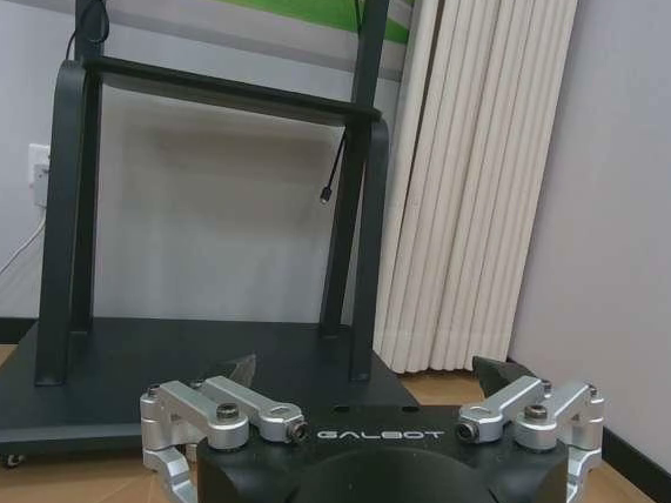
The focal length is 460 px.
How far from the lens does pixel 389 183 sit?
3.429 feet

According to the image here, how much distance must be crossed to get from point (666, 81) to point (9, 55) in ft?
4.065

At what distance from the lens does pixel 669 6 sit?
2.778ft

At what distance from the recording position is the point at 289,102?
771mm

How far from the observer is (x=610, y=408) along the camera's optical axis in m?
0.865

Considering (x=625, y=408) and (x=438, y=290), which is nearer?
(x=625, y=408)

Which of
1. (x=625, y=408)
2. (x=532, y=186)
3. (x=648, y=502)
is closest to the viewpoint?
(x=648, y=502)

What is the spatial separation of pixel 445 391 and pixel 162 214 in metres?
0.769

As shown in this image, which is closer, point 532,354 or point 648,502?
point 648,502

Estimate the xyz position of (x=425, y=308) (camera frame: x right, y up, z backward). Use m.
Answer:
(0.211, -0.133, -1.068)

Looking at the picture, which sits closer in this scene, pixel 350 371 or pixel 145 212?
pixel 350 371

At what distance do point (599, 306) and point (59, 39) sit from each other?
1.211 m

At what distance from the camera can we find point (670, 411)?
79.0 centimetres

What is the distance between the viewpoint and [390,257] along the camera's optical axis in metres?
1.034

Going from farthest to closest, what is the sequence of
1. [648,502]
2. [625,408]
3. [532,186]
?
1. [532,186]
2. [625,408]
3. [648,502]

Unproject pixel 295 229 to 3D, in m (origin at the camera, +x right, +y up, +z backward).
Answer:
(-0.095, 0.052, -1.111)

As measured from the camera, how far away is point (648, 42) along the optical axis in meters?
0.880

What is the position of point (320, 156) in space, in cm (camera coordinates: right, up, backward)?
(-3.5, 22.2, -108.7)

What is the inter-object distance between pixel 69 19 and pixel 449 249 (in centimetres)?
91.4

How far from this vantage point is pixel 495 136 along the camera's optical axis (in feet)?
3.363

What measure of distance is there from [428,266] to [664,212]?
1.510 feet

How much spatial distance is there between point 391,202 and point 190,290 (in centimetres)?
50.7

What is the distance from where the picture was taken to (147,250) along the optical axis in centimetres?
103.3
